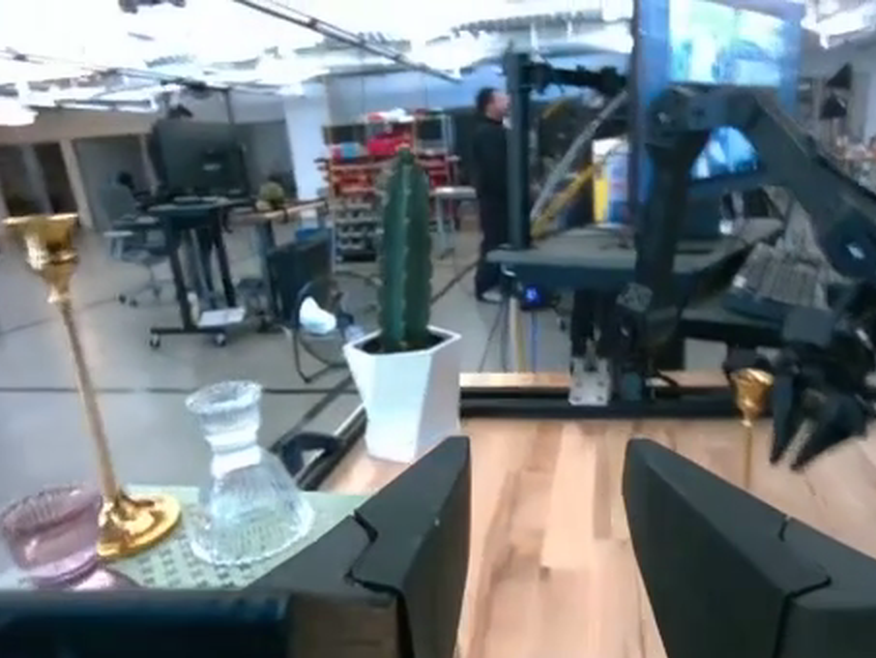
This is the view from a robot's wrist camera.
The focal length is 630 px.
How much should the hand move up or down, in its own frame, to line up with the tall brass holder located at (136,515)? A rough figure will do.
143mm down.
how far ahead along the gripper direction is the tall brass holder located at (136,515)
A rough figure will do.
Approximately 192mm.
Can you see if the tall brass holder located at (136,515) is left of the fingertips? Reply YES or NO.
YES.
